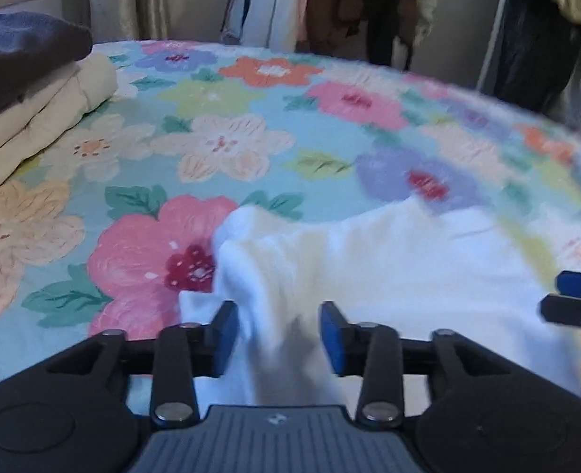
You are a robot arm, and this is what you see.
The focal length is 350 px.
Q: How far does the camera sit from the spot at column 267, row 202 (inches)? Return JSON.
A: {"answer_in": 11.9}
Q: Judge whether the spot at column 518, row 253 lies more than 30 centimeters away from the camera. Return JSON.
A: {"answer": false}
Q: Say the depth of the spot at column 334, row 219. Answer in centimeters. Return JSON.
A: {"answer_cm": 29.4}
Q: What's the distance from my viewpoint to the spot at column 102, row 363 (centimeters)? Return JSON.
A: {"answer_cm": 7.5}
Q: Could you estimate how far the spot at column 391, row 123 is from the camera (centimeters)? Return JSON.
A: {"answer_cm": 45.8}
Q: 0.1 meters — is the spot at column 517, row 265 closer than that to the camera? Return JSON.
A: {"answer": false}
